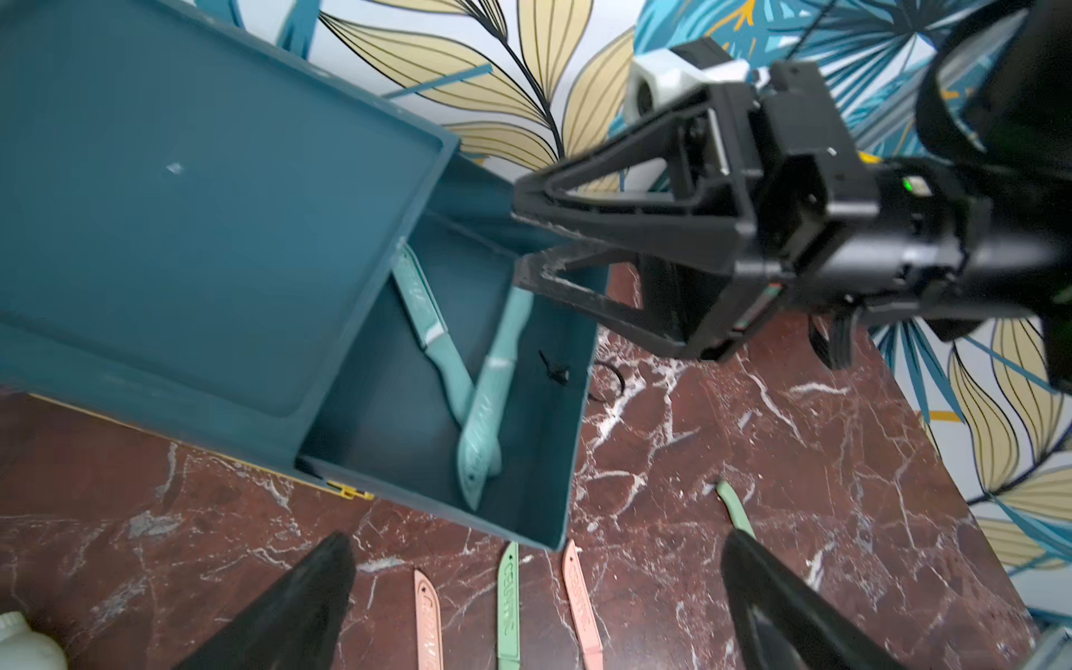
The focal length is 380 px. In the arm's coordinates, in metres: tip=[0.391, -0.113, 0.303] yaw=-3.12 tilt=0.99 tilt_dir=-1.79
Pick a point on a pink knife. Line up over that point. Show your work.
Pink knife: pixel (571, 566)
Going straight down, the gripper lands at: (427, 544)
Error right in the picture ~ 0.135 m
Error up in the picture ~ -0.018 m
Picture right, in the arm's axes = (cos(yaw), sin(yaw)) = (cos(-3.12), sin(-3.12)) = (-1.000, -0.022)
Picture up, in the arm's axes = (-sin(yaw), cos(yaw)) = (0.022, -1.000)
Move = error right * picture right + error up * picture up = 0.135 * (-1.000, -0.022) + (-0.018) * (0.022, -1.000) = (-0.135, 0.015) m
Target = tip + move = (0.391, -0.113) + (-0.135, 0.015) = (0.256, -0.098) m
Length of the move = sqrt((-0.135)**2 + 0.015**2) = 0.136 m
Lined up already (within 0.02 m)? 0.136 >= 0.02, so no
